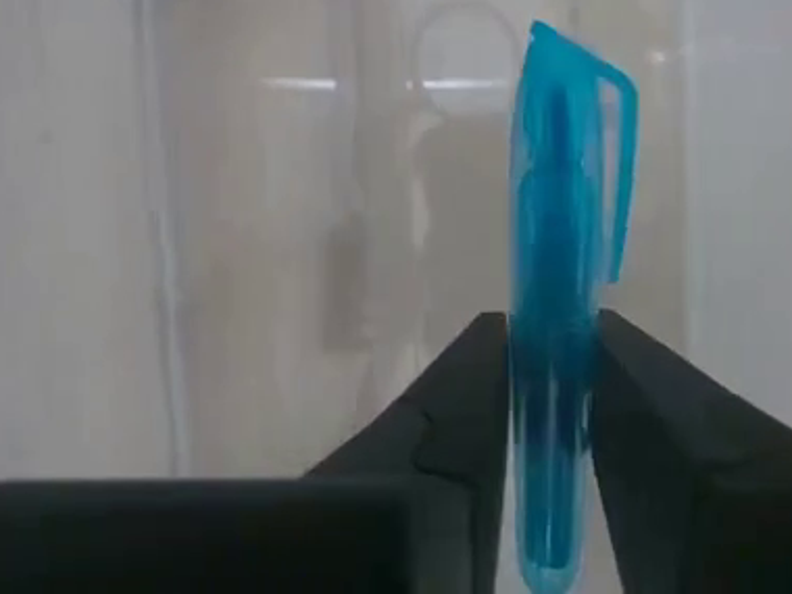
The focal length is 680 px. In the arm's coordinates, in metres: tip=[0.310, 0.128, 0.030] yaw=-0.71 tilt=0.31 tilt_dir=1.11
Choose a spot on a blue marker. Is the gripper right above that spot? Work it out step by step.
Blue marker: at (557, 261)
Spot straight below the gripper: (548, 338)
Gap right in the picture ≈ 0.001 m
Gap up in the picture ≈ 0.014 m
Picture right, in the arm's axes = (cos(yaw), sin(yaw)) = (cos(-0.71), sin(-0.71)) = (0.758, -0.652)
Picture up, in the arm's axes = (-sin(yaw), cos(yaw)) = (0.652, 0.758)
Move = gap right × picture right + gap up × picture up = 0.001 × (0.758, -0.652) + 0.014 × (0.652, 0.758) = (0.010, 0.010) m
Goal = tip + move = (0.310, 0.128) + (0.010, 0.010) = (0.320, 0.138) m
Length of the move = √(0.010² + 0.010²) = 0.014 m
Lined up (within 0.02 m)? 0.014 < 0.02, so yes
